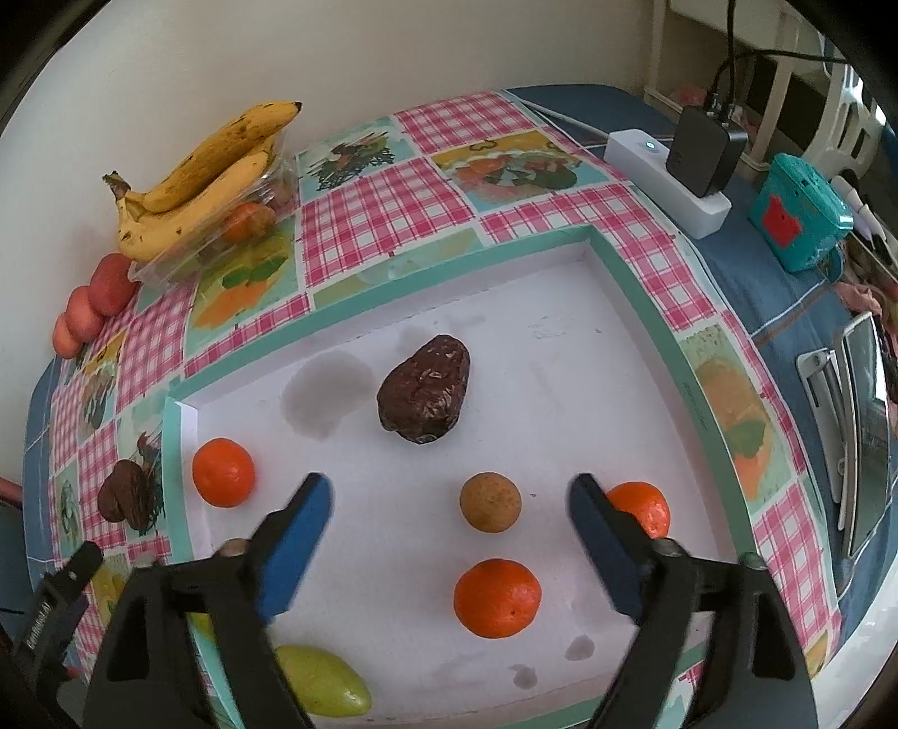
The segment joining the dark avocado at (427, 390) and the black adapter at (683, 168) has a length of 24.6cm.
The real width of the small brown round fruit is roughly 2.7cm.
The Euclidean distance from the small brown round fruit at (489, 500) to the white tray at (616, 347) measures 10.8cm.
